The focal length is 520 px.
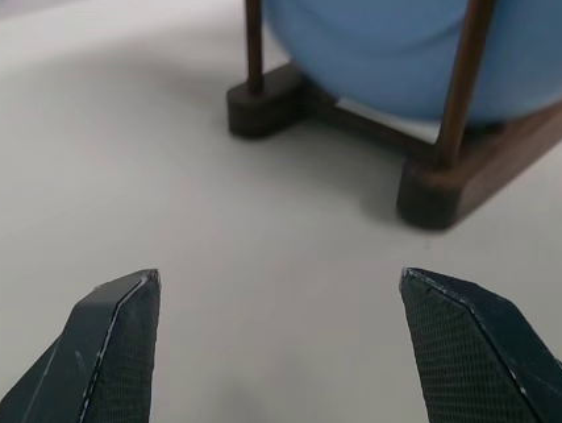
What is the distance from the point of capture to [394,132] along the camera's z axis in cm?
22.3

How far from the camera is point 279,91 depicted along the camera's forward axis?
0.241 metres

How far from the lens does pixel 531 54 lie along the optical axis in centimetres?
16.6

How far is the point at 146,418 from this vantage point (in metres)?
0.083

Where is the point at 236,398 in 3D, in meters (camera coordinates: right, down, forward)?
(-0.011, 0.045, 0.123)

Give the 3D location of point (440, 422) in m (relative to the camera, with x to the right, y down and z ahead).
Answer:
(0.027, 0.036, 0.088)

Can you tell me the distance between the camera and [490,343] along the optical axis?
72 millimetres

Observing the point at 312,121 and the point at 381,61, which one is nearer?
the point at 381,61

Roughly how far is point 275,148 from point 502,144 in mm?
91

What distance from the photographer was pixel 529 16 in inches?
6.20

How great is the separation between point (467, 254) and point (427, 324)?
0.096 meters

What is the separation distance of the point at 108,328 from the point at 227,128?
19.0 centimetres

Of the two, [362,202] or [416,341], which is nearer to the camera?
[416,341]

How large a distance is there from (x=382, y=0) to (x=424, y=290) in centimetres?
12.0

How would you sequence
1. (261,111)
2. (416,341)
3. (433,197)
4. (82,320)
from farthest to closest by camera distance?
1. (261,111)
2. (433,197)
3. (416,341)
4. (82,320)

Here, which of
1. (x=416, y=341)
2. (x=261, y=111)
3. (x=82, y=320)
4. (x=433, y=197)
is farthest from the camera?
(x=261, y=111)

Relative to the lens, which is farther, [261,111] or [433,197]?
[261,111]

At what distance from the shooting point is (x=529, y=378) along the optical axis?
6.6 cm

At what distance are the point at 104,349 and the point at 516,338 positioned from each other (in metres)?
0.056

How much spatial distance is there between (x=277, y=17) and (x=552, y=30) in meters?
0.102

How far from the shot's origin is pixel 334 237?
18.8 centimetres

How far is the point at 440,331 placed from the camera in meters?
0.088

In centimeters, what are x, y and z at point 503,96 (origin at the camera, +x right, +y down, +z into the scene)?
(7.4, -3.8, 18.2)
